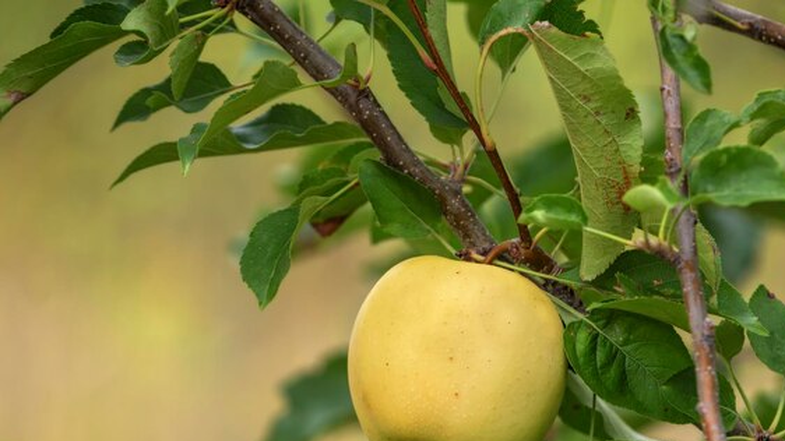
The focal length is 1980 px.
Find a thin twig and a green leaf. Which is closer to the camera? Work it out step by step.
Thin twig: at (707, 369), depth: about 60.7 cm
Green leaf: at (594, 136), depth: about 68.7 cm
Comparison: 60.7 < 68.7
Closer: thin twig
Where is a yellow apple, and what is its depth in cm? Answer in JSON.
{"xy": [456, 370], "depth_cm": 67.9}
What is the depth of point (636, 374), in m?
0.69
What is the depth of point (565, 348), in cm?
69.2
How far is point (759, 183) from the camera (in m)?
0.61
